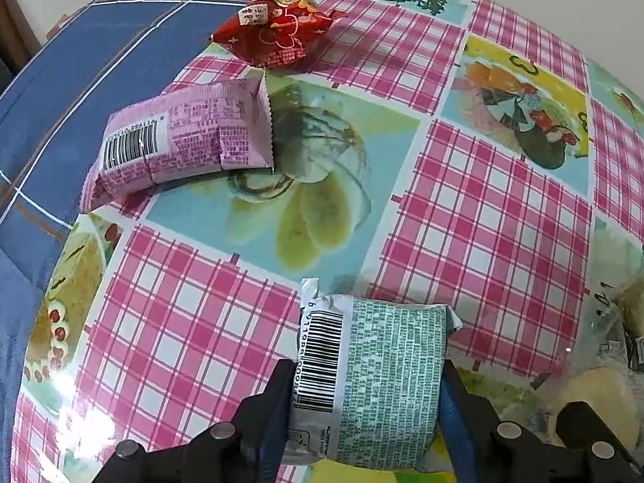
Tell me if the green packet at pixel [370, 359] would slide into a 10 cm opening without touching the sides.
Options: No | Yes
Yes

